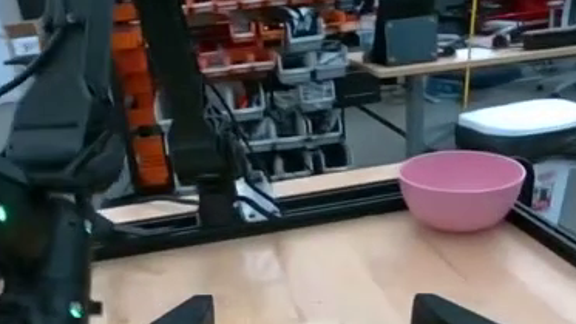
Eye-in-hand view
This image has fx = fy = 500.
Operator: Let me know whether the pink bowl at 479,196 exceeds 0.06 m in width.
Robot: Yep.
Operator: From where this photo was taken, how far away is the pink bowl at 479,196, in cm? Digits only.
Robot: 56.9
